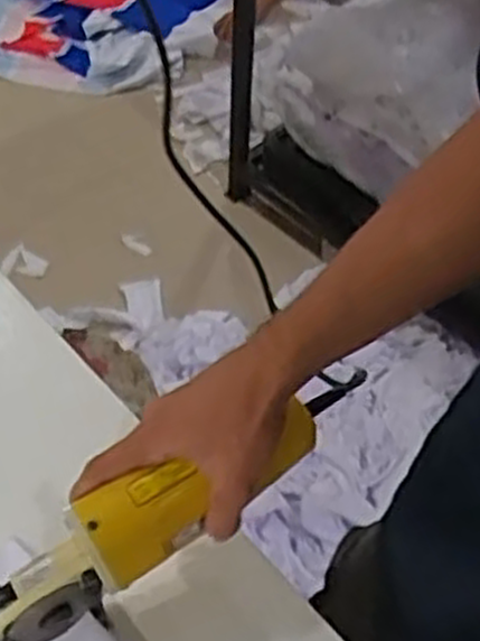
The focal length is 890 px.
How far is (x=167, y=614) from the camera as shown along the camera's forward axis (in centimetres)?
60.1

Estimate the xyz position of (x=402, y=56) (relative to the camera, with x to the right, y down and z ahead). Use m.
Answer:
(0.274, -0.452, 1.540)

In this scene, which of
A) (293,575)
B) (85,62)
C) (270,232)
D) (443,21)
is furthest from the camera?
(85,62)

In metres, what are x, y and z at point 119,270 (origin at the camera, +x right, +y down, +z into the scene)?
(-0.259, -0.108, 1.876)

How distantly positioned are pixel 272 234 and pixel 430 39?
0.504 m

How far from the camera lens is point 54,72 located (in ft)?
7.528

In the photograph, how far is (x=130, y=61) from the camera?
217.5cm

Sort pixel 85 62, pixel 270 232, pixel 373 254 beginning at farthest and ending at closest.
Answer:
1. pixel 85 62
2. pixel 270 232
3. pixel 373 254

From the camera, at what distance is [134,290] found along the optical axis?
1.797 metres

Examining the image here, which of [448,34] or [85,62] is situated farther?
[85,62]

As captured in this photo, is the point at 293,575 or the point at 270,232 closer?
the point at 293,575

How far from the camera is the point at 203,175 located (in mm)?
2018

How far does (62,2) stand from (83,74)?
0.252m

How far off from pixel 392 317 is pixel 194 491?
15.9 centimetres

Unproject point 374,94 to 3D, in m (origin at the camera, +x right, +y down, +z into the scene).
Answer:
(0.242, -0.414, 1.645)

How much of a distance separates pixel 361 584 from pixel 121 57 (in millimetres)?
1745

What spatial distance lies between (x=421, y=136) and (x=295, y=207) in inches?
11.83

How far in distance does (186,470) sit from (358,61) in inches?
50.95

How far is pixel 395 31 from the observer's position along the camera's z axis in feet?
5.039

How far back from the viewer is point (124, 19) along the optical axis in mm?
2286

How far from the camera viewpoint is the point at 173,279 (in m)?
1.832

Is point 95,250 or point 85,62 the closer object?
point 95,250

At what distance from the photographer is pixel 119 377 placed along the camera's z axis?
1.113 m
